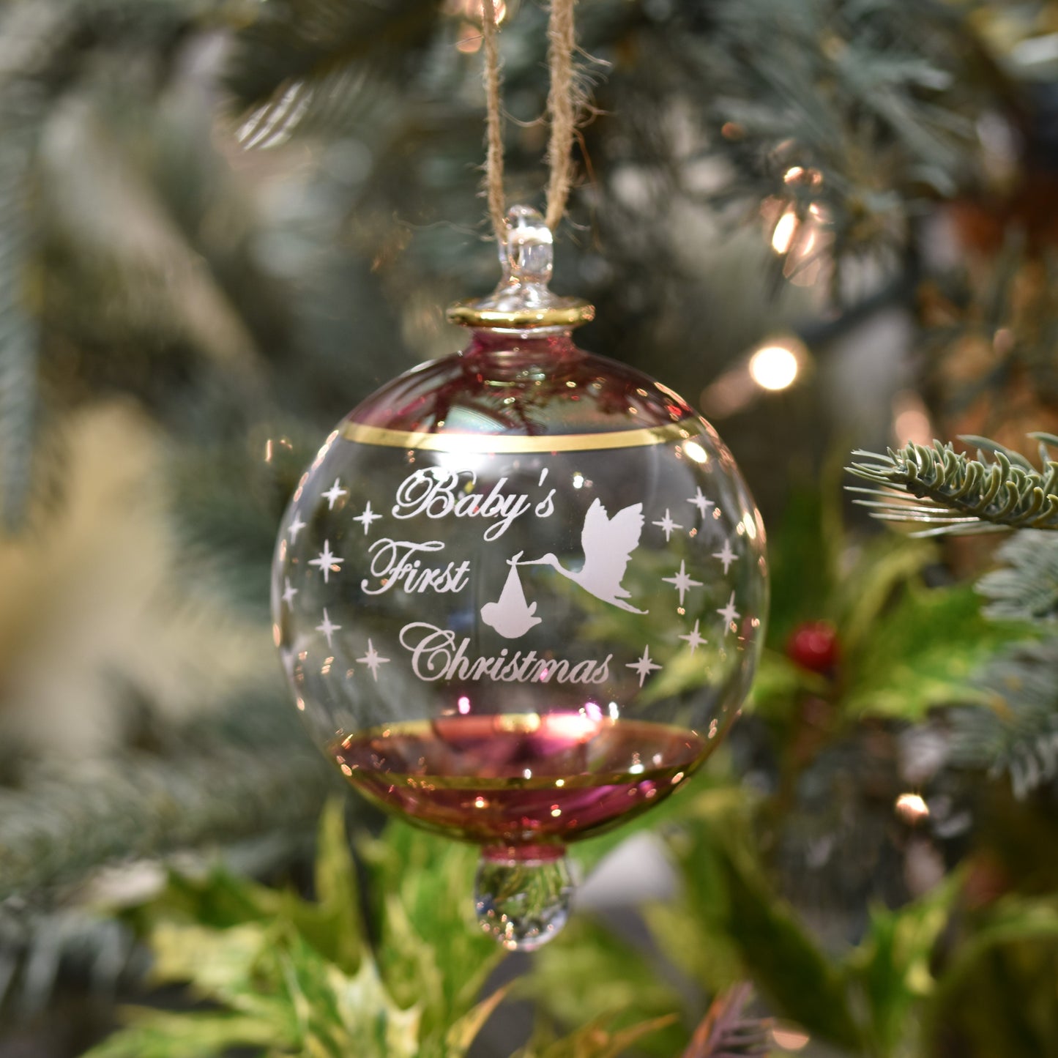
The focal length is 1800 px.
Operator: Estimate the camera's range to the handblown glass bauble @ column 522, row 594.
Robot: Depth: 27.1 centimeters.
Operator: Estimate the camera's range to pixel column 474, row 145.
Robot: Depth: 38.2 centimeters.
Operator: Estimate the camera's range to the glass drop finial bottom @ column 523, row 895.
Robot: Depth: 30.1 centimeters.
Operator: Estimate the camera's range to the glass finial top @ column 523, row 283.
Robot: Depth: 29.2 centimeters.
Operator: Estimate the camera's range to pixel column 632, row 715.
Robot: Depth: 28.1 centimeters.
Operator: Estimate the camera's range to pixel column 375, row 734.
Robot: Depth: 28.7 centimeters.
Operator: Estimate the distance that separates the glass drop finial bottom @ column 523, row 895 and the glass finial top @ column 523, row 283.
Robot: About 10.1 centimeters, straight-line.
